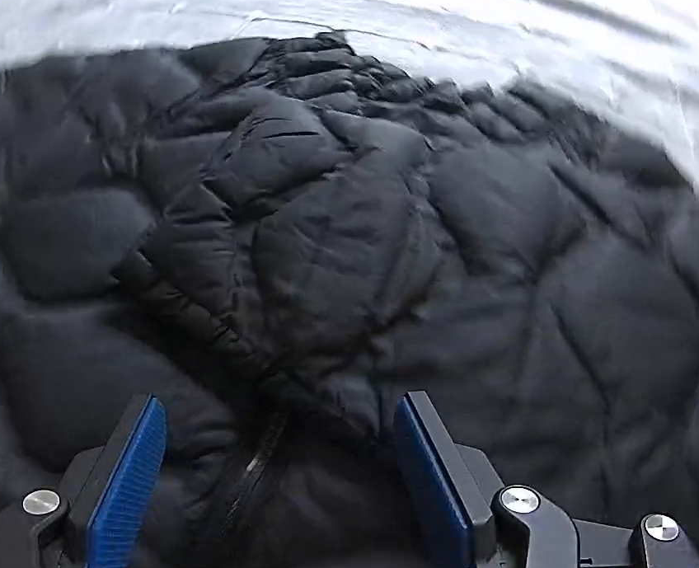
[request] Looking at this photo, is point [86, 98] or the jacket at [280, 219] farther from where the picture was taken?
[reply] point [86, 98]
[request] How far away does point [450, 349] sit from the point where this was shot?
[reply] 14.2 centimeters
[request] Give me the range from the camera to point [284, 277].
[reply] 15.0 centimeters
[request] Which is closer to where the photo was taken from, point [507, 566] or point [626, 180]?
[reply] point [507, 566]
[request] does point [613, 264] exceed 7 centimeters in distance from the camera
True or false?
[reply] true
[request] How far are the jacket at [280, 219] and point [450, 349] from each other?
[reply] 6.7 centimeters
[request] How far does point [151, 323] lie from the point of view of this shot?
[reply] 14.6 centimeters
